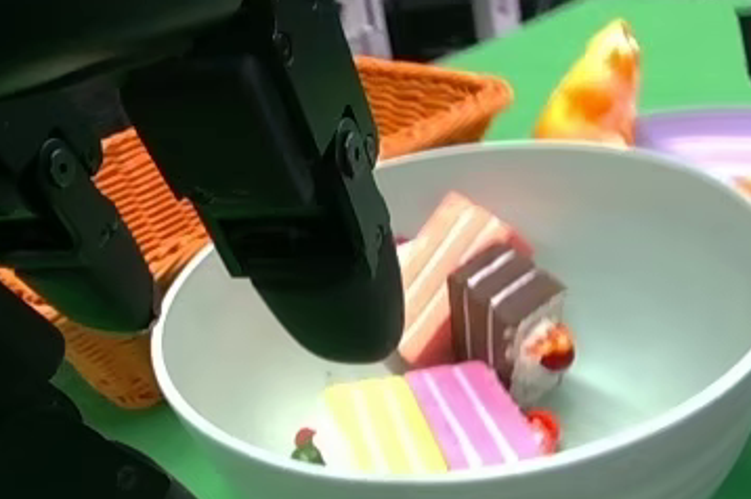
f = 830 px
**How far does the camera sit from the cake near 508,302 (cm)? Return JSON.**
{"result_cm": 28.5}

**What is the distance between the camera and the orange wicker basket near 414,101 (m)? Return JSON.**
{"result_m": 0.499}

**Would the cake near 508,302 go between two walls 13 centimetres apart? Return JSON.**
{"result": true}

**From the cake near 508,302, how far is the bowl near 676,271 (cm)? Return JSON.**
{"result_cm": 6.5}

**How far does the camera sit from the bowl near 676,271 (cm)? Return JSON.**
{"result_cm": 29.4}

